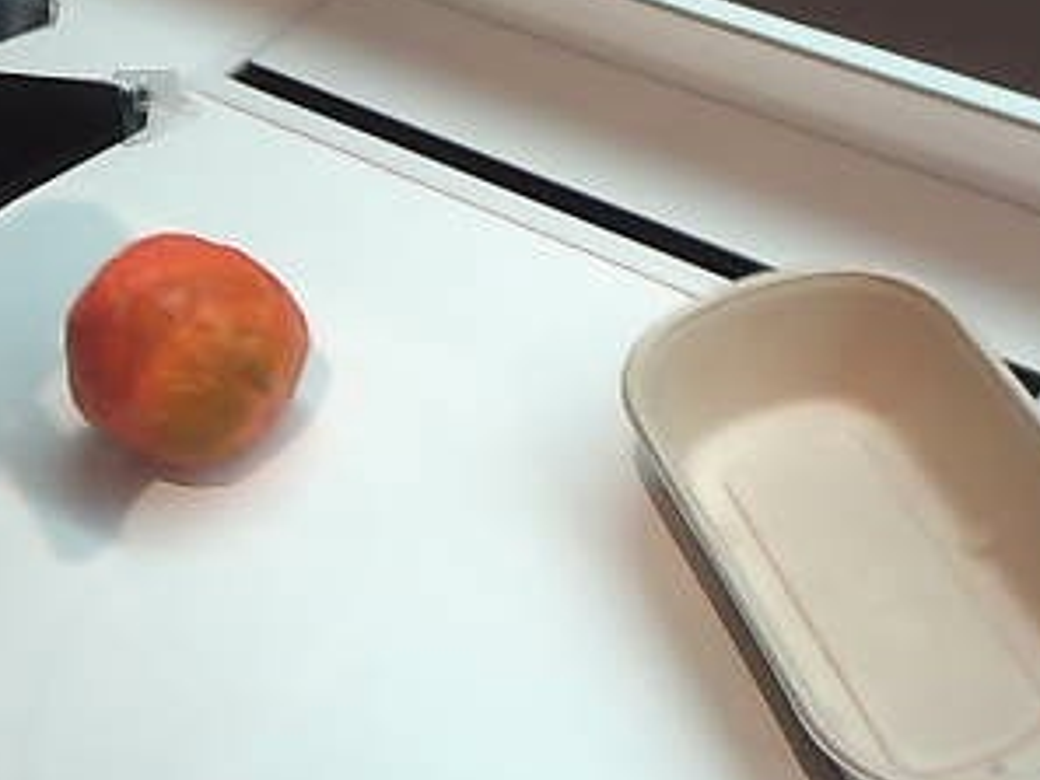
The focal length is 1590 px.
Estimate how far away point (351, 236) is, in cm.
62.4
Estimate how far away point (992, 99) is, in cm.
66.9
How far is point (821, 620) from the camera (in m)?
0.481
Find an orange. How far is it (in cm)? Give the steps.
Location: (187, 344)
Endpoints: (89, 286), (281, 414)
Apparent size = √((281 − 89)² + (414 − 286)²) = 231 px
Physical size ≈ 7.2 cm
Distance = focal length × physical size ÷ apparent size = 1590 × 7.2 ÷ 231 = 49.6 cm
